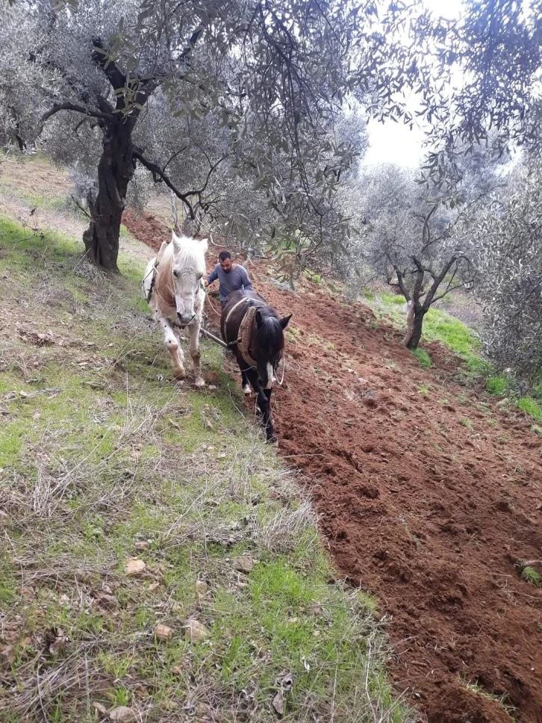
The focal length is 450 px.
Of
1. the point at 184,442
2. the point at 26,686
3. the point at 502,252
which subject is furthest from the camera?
the point at 502,252

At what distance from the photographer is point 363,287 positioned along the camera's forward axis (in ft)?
56.2

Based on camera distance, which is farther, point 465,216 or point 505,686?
point 465,216

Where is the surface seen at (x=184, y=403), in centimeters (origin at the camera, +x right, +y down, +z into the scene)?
(-113, 56, 590)

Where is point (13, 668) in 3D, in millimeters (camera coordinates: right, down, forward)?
(-1361, 1626, 2373)

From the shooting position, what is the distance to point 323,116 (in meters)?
3.74

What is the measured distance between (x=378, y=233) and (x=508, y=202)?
6162 mm

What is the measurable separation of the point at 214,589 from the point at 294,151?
372cm

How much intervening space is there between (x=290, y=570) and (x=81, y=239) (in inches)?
485

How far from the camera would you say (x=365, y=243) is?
45.5 ft

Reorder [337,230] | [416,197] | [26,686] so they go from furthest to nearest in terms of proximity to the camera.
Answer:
[416,197] → [337,230] → [26,686]

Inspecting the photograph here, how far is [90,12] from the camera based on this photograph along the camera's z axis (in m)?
7.60

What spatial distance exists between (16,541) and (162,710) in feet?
4.75

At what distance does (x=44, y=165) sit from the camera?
25734 millimetres

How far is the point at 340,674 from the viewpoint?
2.95 meters

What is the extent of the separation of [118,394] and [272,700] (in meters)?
3.81

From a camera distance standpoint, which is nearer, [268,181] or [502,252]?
[268,181]

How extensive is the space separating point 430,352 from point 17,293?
11277 mm

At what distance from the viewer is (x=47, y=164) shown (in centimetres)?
2602

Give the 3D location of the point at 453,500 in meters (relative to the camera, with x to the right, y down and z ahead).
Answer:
(2.20, 1.68, 5.40)

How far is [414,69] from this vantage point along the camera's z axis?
4121 millimetres

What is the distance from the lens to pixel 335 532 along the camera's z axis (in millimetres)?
4438

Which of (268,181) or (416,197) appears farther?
(416,197)
